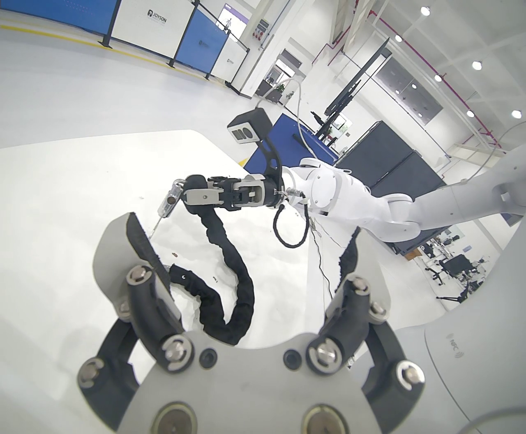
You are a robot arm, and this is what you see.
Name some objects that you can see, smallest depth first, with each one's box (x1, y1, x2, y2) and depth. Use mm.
blue partition panel: [244, 114, 338, 173], 1160 mm
white partition panel: [112, 0, 194, 58], 2845 mm
dark gray cabinet: [335, 121, 445, 255], 3152 mm
blue partition panel: [175, 10, 227, 73], 3727 mm
white partition panel: [211, 37, 246, 82], 4444 mm
black office chair: [421, 243, 435, 259], 4675 mm

